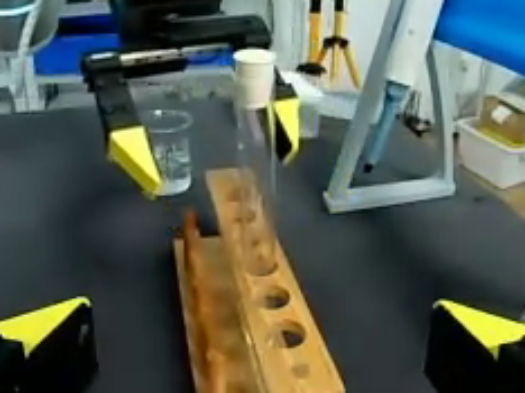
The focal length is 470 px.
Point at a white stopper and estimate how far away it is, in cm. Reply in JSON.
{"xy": [252, 64], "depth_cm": 22.6}
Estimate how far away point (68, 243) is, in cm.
43.6
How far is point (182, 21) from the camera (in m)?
0.31
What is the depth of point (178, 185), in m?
0.53
